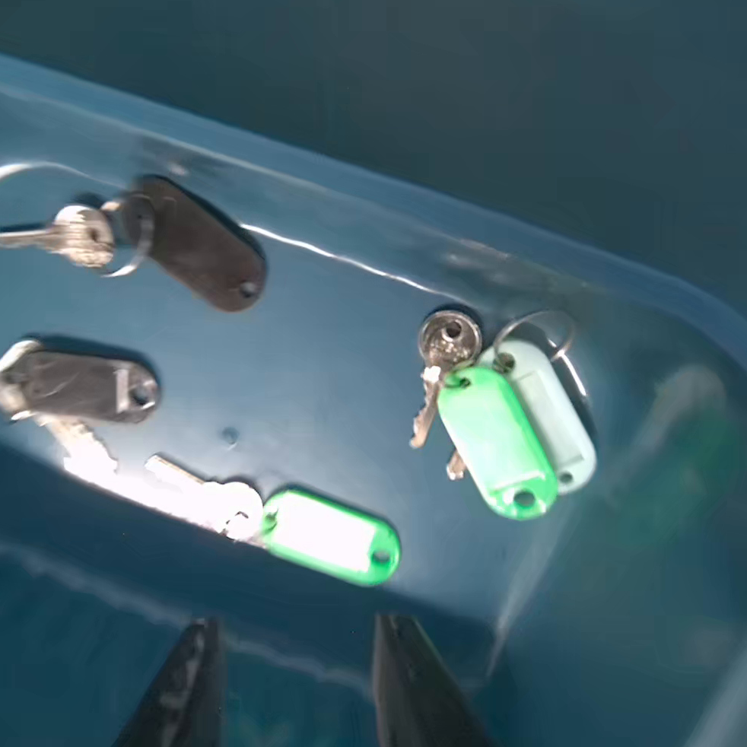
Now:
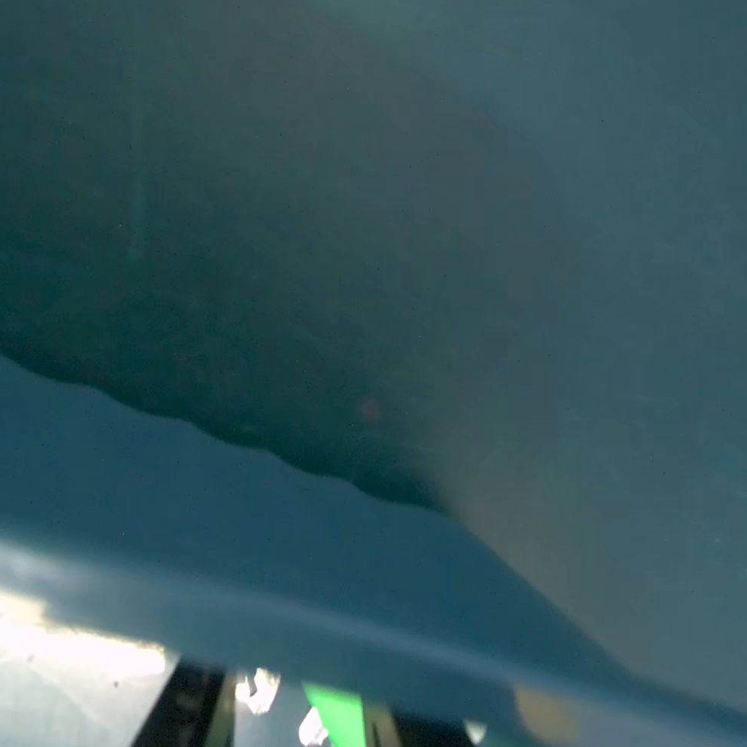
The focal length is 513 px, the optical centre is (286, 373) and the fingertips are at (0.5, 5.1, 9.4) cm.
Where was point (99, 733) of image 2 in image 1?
[317, 456]
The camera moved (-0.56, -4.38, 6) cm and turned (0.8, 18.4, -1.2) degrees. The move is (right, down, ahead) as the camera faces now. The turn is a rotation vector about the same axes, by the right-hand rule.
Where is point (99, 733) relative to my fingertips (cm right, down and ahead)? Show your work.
Same point in image 1: (317, 456)
Lens distortion: small
With the camera's turn undone = (317, 456) rotated by (-0.8, -18.4, 1.2) degrees = (147, 465)
Disparity in y = 465 - 733 = -268 px
Pixels from centre = 465 - 373 = 92 px
Depth = (focal length * move down - pixels from centre * move ahead) / disparity = (513 * (-4.38) - 92 * 6) / (-268) = (-2246.94 - 552) / (-268) = -2798.94 / (-268) = 10.4 cm
Right of the camera ≈ -3.8 cm
Down from the camera ≈ 6.8 cm
From the fingertips = (right, down, depth) - fingertips = (-3.8, 6.8, 10.4) - (0.5, 5.1, 9.4) = (-4.3, 1.7, 1.0) cm
Between the fingers? no
